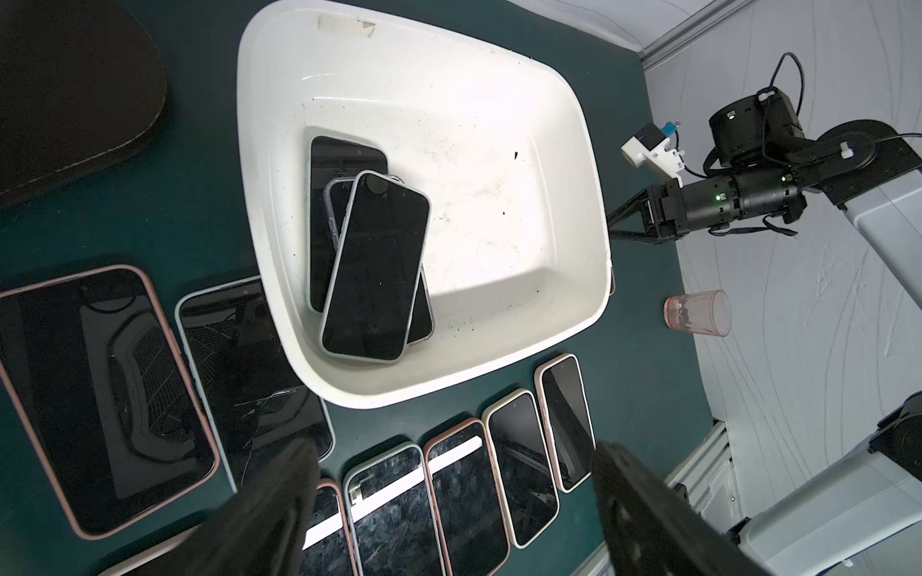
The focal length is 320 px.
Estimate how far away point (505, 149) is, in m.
0.406
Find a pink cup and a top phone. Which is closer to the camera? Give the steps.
Pink cup: at (697, 314), depth ≈ 53.4 cm
Top phone: at (374, 270), depth ≈ 26.4 cm
Comparison: 26.4 < 53.4
Answer: top phone
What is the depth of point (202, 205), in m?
0.242
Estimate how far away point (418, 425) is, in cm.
31.5
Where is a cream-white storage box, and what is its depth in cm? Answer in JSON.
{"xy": [498, 125], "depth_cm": 40.3}
